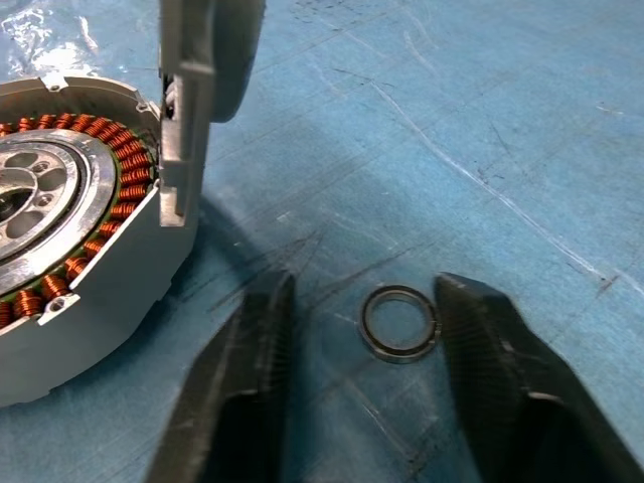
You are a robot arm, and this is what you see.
Operator: Which is the more distant of the spot at x=387, y=238 and the spot at x=40, y=317? Answer in a sentence.
Robot: In this photo, of the spot at x=387, y=238 and the spot at x=40, y=317, the more distant one is the spot at x=387, y=238.
Operator: If you measured from the camera, would the spot at x=463, y=274 or the spot at x=135, y=61 be closer? Answer in a sentence.
Robot: Looking at the spot at x=463, y=274 and the spot at x=135, y=61, the camera sits closer to the spot at x=463, y=274.
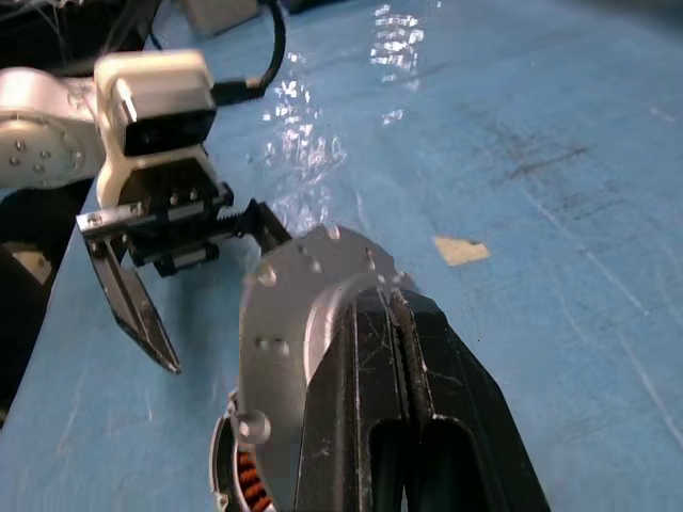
Operator: Which is the more distant of the spot at x=305, y=76 and the round plain-grey lid at pixel x=311, y=309? Answer in a sentence.
Robot: In this photo, of the spot at x=305, y=76 and the round plain-grey lid at pixel x=311, y=309, the more distant one is the spot at x=305, y=76.
Operator: If you measured from the camera, would the spot at x=429, y=189 or the spot at x=206, y=224 be closer? Answer in a sentence.
Robot: Looking at the spot at x=429, y=189 and the spot at x=206, y=224, the camera sits closer to the spot at x=206, y=224.
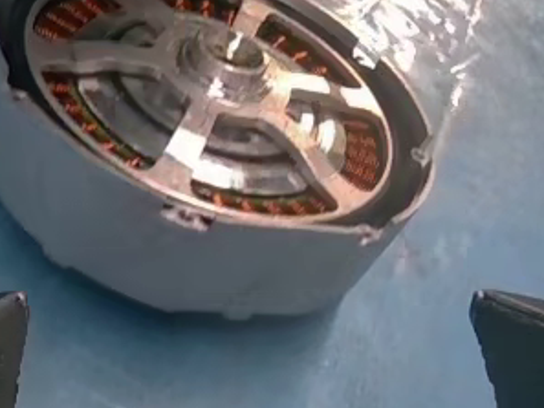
Operator: Which is the more distant of the dark-and-silver spoked rotor at pixel x=220, y=112 and the spot at x=513, y=92? Answer in a sentence.
Robot: In this photo, of the dark-and-silver spoked rotor at pixel x=220, y=112 and the spot at x=513, y=92, the more distant one is the spot at x=513, y=92.
Operator: If you measured from the camera, would the spot at x=314, y=193 or the spot at x=477, y=21 be closer? Answer in a sentence.
Robot: Looking at the spot at x=314, y=193 and the spot at x=477, y=21, the camera sits closer to the spot at x=314, y=193.
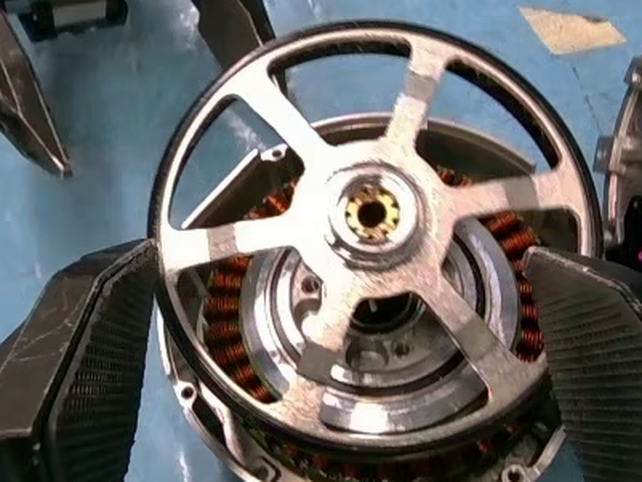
Operator: Which is the more distant of the spoked rotor at pixel x=380, y=213 and the spot at x=192, y=463? Answer in a sentence.
Robot: In this photo, of the spoked rotor at pixel x=380, y=213 and the spot at x=192, y=463, the more distant one is the spot at x=192, y=463.
Operator: If you measured from the camera, would the spot at x=40, y=311 or the spot at x=290, y=364 be closer? Answer in a sentence.
Robot: Looking at the spot at x=40, y=311 and the spot at x=290, y=364, the camera sits closer to the spot at x=40, y=311.
